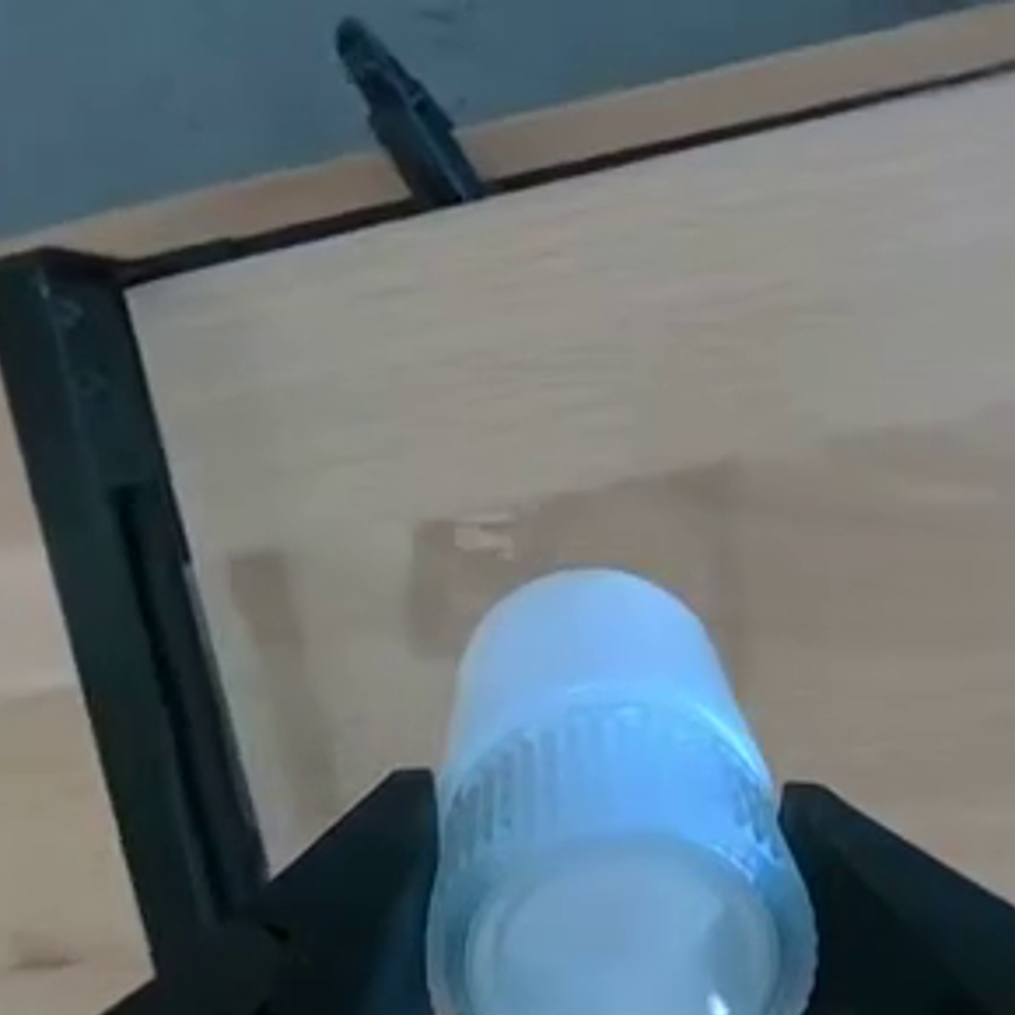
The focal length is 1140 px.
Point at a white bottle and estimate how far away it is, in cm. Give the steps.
Position in the image: (624, 922)
Edge pixels: (442, 847), (785, 847)
Apparent size = 785 − 442 = 343 px
Real size ≈ 2.7 cm
Distance = focal length × real size / apparent size = 1140 × 2.7 / 343 = 9.0 cm
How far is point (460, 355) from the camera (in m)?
0.181
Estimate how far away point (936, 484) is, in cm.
17.5
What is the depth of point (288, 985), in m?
0.066
